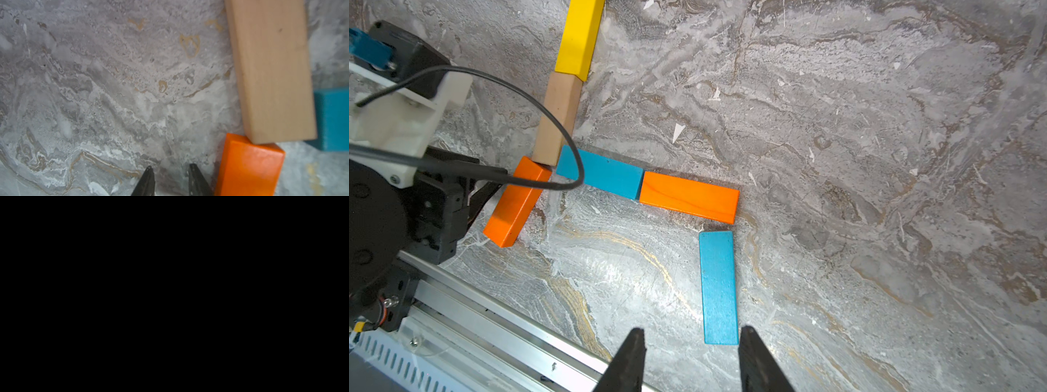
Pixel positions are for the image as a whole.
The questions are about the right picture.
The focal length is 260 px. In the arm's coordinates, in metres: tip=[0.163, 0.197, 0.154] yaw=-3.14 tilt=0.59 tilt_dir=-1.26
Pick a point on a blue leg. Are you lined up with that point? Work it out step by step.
Blue leg: pixel (718, 287)
Spot straight below the gripper: (726, 274)
Gap right in the picture ~ -0.007 m
Gap up in the picture ~ -0.011 m
Picture right, in the arm's axes = (cos(yaw), sin(yaw)) = (cos(-3.14), sin(-3.14)) = (-1.000, -0.002)
Picture up, in the arm's axes = (-sin(yaw), cos(yaw)) = (0.002, -1.000)
Move = gap right * picture right + gap up * picture up = -0.007 * (-1.000, -0.002) + (-0.011) * (0.002, -1.000) = (0.007, 0.011) m
Target = tip + move = (0.163, 0.197) + (0.007, 0.011) = (0.170, 0.208) m
Distance to move = sqrt(0.007**2 + 0.011**2) = 0.013 m
Lined up (within 0.02 m)? 0.013 < 0.02, so yes
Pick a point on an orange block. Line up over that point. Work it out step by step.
Orange block: pixel (516, 203)
Spot straight below the gripper: (726, 274)
Gap right in the picture ~ -0.217 m
Gap up in the picture ~ 0.058 m
Picture right, in the arm's axes = (cos(yaw), sin(yaw)) = (cos(-3.14), sin(-3.14)) = (-1.000, -0.002)
Picture up, in the arm's axes = (-sin(yaw), cos(yaw)) = (0.002, -1.000)
Move = gap right * picture right + gap up * picture up = -0.217 * (-1.000, -0.002) + 0.058 * (0.002, -1.000) = (0.217, -0.058) m
Target = tip + move = (0.163, 0.197) + (0.217, -0.058) = (0.380, 0.139) m
Distance to move = sqrt(0.217**2 + (-0.058)**2) = 0.225 m
Already lined up (within 0.02 m)? 0.225 >= 0.02, so no
